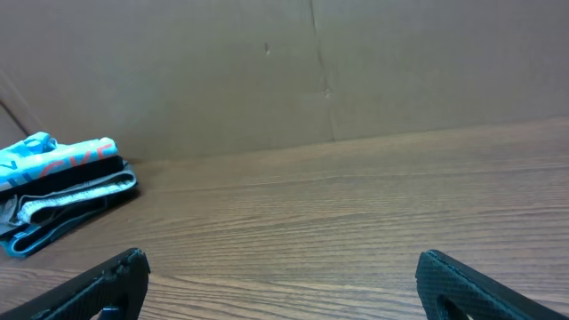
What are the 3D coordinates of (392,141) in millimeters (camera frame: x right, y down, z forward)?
(217, -33, 567)

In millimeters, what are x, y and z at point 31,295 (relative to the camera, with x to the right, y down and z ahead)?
(-357, 195, 408)

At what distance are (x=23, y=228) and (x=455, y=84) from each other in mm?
819

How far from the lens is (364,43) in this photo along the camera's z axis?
0.527 m

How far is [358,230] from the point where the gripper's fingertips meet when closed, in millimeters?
298

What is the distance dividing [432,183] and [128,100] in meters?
0.697

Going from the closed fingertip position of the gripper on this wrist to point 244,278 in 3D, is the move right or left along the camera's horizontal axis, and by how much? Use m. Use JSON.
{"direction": "left", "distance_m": 0.045}

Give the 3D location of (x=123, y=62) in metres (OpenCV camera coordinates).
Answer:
(-0.371, -0.224, 0.668)

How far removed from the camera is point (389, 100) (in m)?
0.564

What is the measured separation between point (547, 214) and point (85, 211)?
2.399 ft

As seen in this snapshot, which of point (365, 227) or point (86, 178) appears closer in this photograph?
point (365, 227)

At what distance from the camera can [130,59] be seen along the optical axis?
658 millimetres

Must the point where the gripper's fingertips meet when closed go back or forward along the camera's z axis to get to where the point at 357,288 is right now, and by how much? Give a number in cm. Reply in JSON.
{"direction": "forward", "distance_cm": 20.0}

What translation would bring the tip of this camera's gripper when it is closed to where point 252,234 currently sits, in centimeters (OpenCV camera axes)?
(-4.3, 7.4, 32.0)

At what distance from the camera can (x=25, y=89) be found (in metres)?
0.784

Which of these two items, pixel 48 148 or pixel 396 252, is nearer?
pixel 396 252

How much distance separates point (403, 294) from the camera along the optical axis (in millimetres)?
277

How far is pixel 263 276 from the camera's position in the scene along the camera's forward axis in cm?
34.0

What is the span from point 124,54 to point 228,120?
0.920ft

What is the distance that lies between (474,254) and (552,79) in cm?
38.9

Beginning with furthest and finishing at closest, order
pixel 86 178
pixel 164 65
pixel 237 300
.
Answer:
pixel 164 65
pixel 86 178
pixel 237 300

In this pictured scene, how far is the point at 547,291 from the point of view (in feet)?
0.814

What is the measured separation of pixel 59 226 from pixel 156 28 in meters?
0.435

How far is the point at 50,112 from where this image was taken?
0.804m

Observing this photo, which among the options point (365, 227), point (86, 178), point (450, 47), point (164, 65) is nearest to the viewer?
point (365, 227)

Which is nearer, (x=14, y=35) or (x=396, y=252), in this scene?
(x=396, y=252)

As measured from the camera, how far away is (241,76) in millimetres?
613
